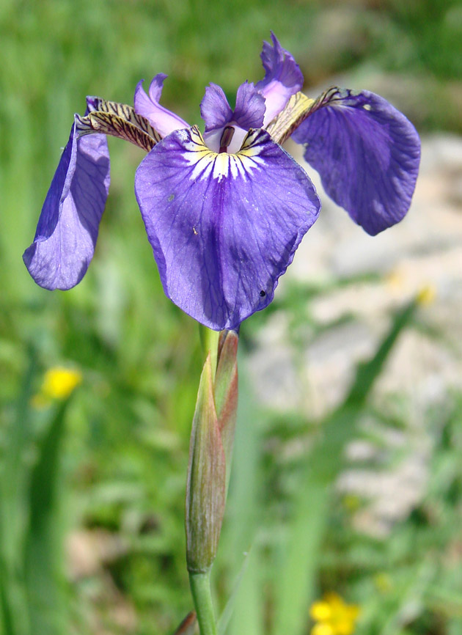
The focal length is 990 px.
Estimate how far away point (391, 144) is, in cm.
23.5
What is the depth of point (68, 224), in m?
0.22
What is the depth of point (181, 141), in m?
0.21
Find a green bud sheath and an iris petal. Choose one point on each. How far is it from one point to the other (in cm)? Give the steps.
Green bud sheath: pixel (204, 479), depth ≈ 21.7 cm
Iris petal: pixel (223, 223), depth ≈ 20.2 cm
Offset in the image plane ≈ 5.5 cm
Depth offset = 21.7 - 20.2 = 1.5 cm
Straight-line distance = √(offset in the image plane² + depth offset²) = √(5.5² + 1.5²) = 5.7 cm
